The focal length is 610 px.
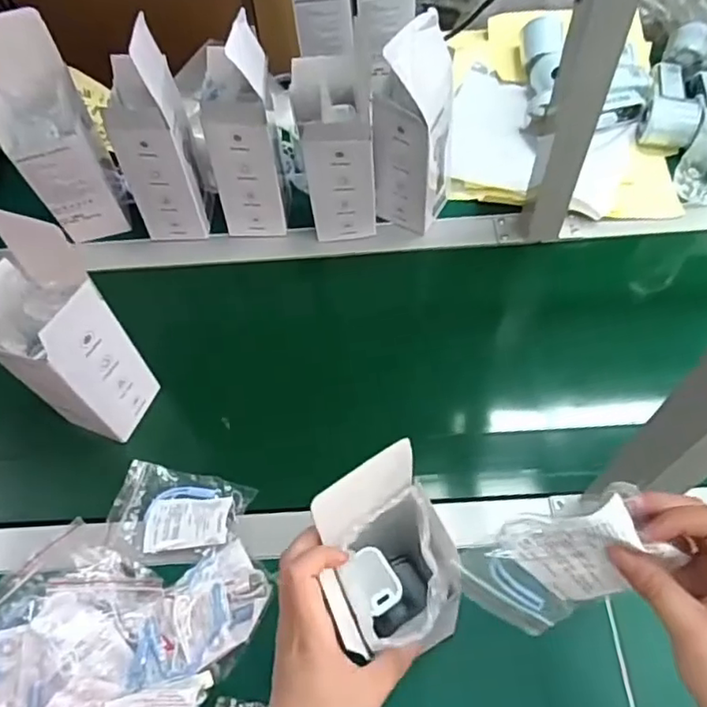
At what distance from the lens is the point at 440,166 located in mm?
688

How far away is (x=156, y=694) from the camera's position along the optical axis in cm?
48.7

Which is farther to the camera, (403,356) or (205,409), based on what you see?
(403,356)

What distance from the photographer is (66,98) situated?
61.0cm

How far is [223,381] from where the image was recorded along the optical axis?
796 mm

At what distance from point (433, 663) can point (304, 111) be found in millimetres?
540

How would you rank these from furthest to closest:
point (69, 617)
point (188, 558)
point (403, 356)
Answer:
point (403, 356) > point (188, 558) > point (69, 617)

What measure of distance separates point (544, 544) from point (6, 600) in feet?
1.37

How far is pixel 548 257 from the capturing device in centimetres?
78.8

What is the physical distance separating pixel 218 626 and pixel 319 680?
21.1 cm

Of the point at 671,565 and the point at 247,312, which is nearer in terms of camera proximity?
the point at 671,565

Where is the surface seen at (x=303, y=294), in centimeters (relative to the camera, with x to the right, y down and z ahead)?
(-6.7, -7.8, 81.8)

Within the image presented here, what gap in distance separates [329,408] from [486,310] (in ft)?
0.85

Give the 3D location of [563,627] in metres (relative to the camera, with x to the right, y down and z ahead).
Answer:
(0.180, 0.235, 0.526)

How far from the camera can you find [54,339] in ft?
1.59

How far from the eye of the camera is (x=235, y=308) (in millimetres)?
786

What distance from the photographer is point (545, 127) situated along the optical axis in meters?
0.62

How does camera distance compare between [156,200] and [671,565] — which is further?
[156,200]

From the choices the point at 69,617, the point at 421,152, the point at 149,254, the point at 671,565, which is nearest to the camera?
the point at 671,565

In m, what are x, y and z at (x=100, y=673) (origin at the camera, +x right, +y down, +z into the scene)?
(-0.203, 0.257, 0.493)

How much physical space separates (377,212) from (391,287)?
0.424 ft

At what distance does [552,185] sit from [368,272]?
0.873 ft

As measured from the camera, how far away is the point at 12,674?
0.49 meters
